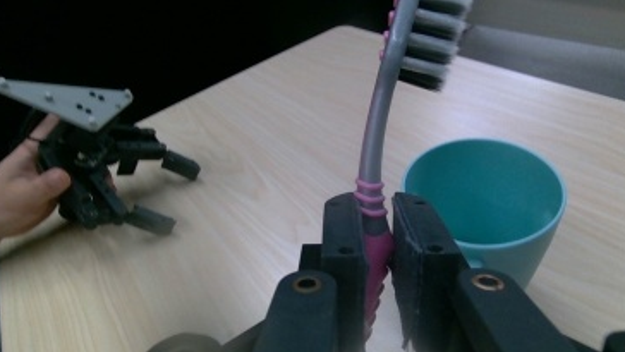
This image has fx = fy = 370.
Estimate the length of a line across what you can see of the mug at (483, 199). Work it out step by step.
Actual span ≈ 8.7 cm
Edges: (412, 164), (553, 234)
Span in pixels = √((553 − 412)² + (234 − 164)²) = 157 px
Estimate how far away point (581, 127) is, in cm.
37.7
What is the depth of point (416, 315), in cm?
7.8
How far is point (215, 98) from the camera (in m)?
0.567
